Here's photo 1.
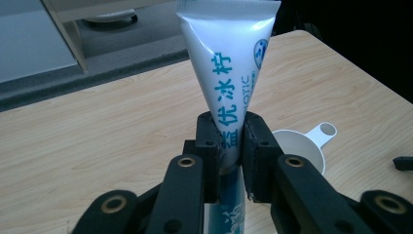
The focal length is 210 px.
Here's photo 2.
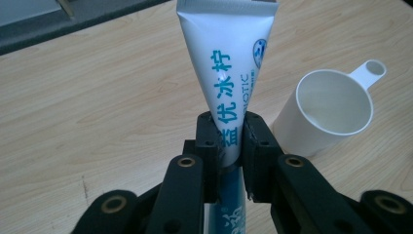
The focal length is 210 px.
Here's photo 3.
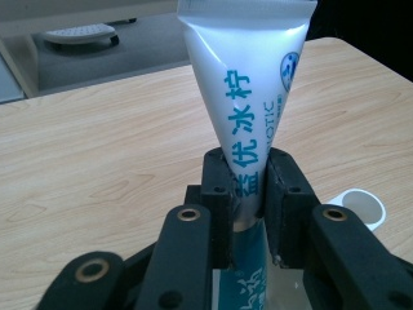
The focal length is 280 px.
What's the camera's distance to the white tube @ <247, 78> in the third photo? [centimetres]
8.0 cm or so.
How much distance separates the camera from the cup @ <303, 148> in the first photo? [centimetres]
Approximately 27.3 cm.
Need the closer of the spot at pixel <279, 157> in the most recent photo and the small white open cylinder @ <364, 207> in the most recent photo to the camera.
The spot at pixel <279, 157> in the most recent photo is closer to the camera.
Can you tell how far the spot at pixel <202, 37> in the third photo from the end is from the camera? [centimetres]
Close to 7.9 cm.
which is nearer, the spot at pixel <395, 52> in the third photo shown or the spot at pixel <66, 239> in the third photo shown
The spot at pixel <66, 239> in the third photo shown, by the look of it.
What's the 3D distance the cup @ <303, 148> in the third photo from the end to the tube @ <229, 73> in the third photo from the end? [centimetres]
Roughly 23.0 cm in a straight line.
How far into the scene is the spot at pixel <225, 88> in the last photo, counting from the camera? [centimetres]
Around 8.2 cm.
